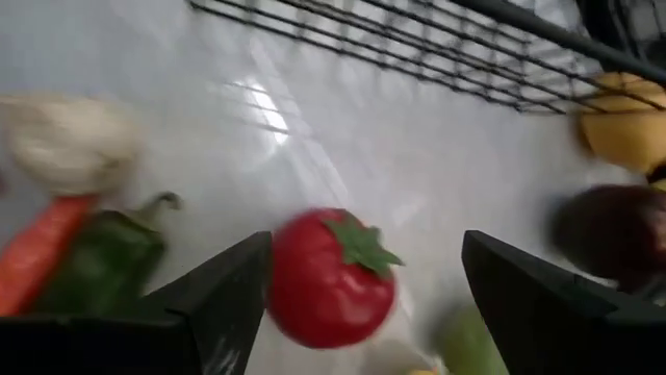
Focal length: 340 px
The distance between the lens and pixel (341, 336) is 6.2 inches.
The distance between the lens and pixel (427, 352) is 9.3 inches.
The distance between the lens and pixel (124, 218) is 6.2 inches.
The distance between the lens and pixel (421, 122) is 9.3 inches.
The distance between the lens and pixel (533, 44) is 10.5 inches.
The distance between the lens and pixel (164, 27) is 7.5 inches.
